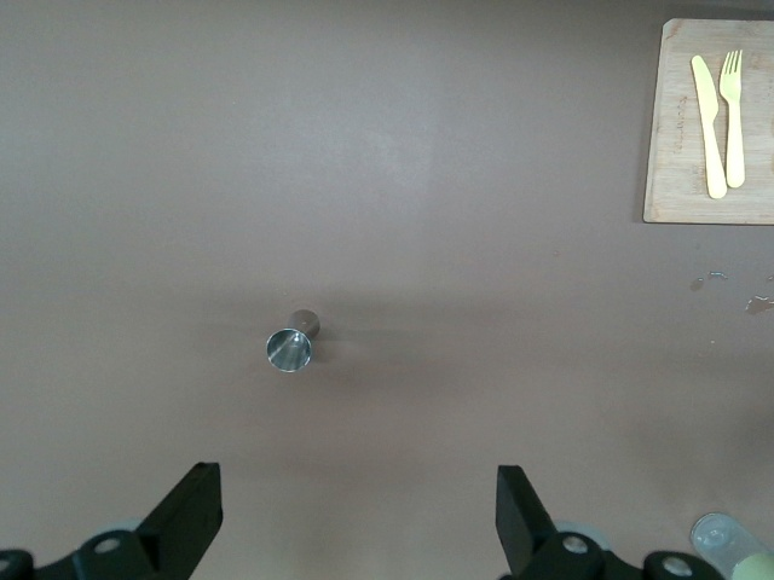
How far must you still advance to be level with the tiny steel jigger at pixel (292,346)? 0.341 m
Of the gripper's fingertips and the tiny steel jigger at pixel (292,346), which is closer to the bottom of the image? The gripper's fingertips
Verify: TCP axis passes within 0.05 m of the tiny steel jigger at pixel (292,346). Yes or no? No
